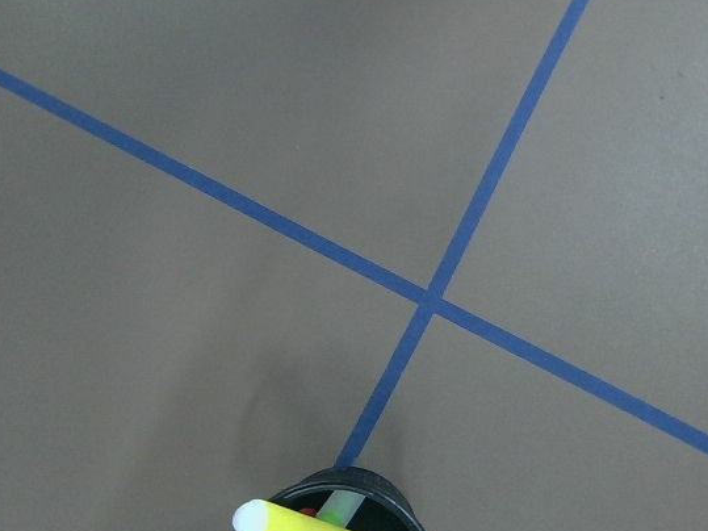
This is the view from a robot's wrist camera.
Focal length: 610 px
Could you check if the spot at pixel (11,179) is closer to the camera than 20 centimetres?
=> no
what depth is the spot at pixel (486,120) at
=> It's 38.7 centimetres away.
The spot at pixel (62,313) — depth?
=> The spot at pixel (62,313) sits about 36.8 centimetres away.
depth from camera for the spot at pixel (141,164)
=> Close to 38.9 centimetres.
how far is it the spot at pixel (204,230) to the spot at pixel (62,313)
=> It comes to 9.7 centimetres.
